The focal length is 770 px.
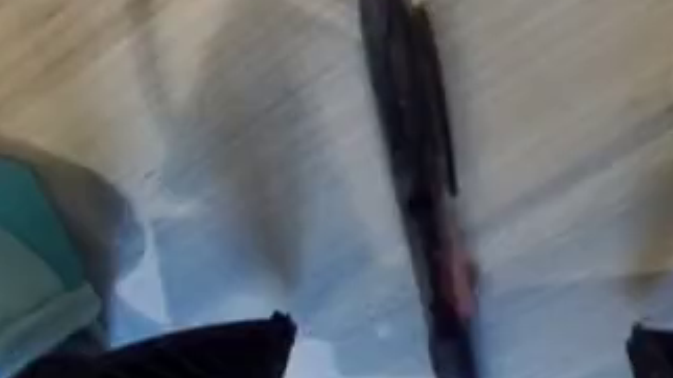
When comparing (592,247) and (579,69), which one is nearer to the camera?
(579,69)

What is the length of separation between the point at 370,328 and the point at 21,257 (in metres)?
0.091

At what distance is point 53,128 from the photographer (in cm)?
20.5

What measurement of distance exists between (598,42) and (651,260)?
6.2cm

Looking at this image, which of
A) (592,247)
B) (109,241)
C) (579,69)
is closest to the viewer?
(579,69)

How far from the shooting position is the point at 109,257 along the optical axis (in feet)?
0.723

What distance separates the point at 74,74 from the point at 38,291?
0.173 ft

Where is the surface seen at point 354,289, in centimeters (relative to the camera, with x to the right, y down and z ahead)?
(0.5, 2.8, 21.4)

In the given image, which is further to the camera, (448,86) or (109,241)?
(109,241)

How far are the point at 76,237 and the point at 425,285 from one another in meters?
0.095

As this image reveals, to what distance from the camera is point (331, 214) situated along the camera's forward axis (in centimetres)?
20.4

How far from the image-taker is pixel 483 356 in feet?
0.717

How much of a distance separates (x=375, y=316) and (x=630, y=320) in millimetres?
73

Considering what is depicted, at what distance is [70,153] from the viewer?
0.207 metres

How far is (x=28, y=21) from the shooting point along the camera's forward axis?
0.193 meters

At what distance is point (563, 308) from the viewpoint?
0.679 ft

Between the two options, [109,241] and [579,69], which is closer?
[579,69]

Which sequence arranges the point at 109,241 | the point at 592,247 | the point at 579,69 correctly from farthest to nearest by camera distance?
the point at 109,241 > the point at 592,247 > the point at 579,69

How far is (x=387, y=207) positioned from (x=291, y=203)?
0.025 m

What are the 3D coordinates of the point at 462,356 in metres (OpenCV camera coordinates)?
(0.034, 0.045, 0.203)

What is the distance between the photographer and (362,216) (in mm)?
203

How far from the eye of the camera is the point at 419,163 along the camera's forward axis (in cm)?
18.3

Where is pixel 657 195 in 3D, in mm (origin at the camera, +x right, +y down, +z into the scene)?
(82, 1, 188)
